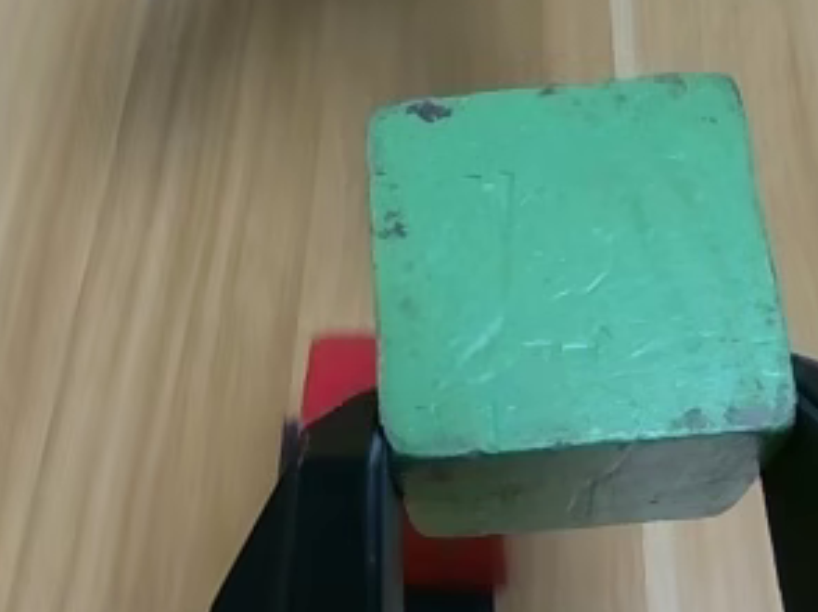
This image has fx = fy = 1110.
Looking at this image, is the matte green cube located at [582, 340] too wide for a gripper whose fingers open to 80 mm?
No.
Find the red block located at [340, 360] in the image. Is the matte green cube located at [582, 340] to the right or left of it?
right
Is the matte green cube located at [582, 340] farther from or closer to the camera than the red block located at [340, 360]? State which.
closer
